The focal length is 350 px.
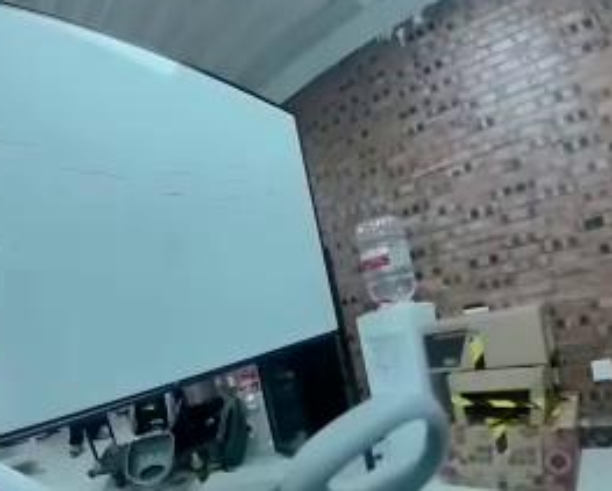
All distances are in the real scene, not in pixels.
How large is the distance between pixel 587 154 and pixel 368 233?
1095 mm

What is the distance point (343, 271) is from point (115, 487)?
212.8cm

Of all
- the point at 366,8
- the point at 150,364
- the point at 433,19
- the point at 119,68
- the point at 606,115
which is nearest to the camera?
the point at 150,364

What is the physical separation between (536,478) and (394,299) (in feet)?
3.343

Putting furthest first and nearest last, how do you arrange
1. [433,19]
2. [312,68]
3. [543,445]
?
1. [312,68]
2. [433,19]
3. [543,445]

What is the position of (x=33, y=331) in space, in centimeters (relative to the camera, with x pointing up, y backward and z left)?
(-13.6, -53.3, 48.7)

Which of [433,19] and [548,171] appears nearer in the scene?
[548,171]

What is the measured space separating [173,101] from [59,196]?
1.458ft

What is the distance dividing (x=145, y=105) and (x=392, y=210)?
1455 mm

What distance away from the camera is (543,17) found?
1391 mm

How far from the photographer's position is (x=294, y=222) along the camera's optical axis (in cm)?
124.1

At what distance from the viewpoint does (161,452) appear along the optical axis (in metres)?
1.985

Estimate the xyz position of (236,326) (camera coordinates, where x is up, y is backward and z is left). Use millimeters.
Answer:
(-212, -904, 187)

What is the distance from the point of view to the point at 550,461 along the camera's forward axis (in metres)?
0.998

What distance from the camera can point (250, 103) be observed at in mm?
1224

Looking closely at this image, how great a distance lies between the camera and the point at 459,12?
1689 mm

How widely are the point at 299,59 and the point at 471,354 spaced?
2311mm

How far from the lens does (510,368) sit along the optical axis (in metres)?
1.178

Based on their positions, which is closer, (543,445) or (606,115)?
(543,445)

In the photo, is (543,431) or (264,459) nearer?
(543,431)

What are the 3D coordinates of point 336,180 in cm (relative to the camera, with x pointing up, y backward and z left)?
(42.5, -228.0, -19.2)

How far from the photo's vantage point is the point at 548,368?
115.5cm

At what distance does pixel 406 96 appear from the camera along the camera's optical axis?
75.91 inches
